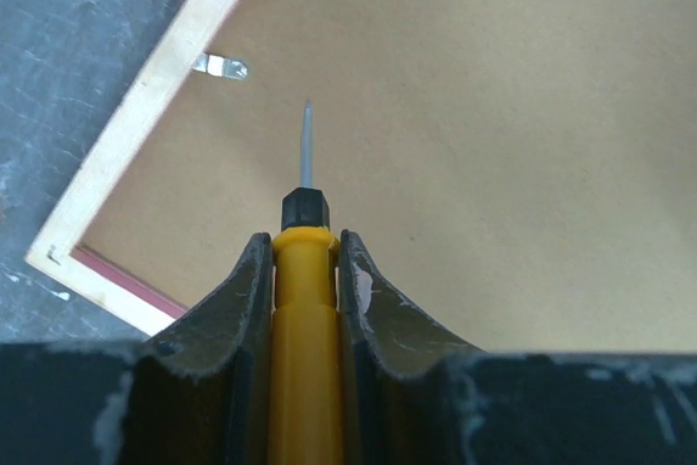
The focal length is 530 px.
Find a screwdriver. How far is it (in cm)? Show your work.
Pixel: (308, 252)
Opposite edges: (275, 283), (333, 283)
Apparent span = 333 - 275 = 58 px
Physical span ~ 1.2 cm
Distance = focal length * physical span / apparent span = 530 * 1.2 / 58 = 11.0 cm
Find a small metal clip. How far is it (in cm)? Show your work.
Pixel: (218, 66)
Opposite edges: (196, 61), (247, 72)
Apparent span = sqrt((247 - 196)**2 + (72 - 61)**2) = 52 px
Physical span ~ 2.1 cm
Distance = focal length * physical span / apparent span = 530 * 2.1 / 52 = 21.4 cm
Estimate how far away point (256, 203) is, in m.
0.23
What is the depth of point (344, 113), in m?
0.22
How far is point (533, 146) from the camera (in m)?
0.23
